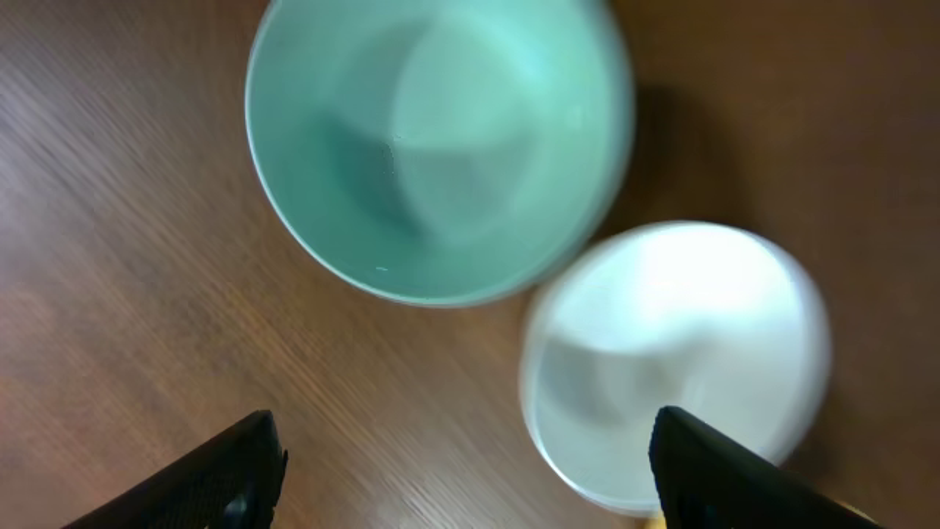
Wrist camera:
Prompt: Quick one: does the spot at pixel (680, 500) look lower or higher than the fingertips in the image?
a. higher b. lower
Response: b

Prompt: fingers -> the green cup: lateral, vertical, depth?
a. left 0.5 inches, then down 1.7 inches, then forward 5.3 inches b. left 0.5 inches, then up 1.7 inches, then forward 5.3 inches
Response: b

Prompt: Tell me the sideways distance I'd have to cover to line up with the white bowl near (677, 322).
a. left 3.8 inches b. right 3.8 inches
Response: b

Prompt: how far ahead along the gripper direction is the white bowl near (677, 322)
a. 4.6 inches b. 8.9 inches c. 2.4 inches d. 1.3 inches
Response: a

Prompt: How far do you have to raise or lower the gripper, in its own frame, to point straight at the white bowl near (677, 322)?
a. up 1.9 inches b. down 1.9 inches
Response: b

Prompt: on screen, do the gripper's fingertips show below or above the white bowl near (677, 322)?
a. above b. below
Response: b

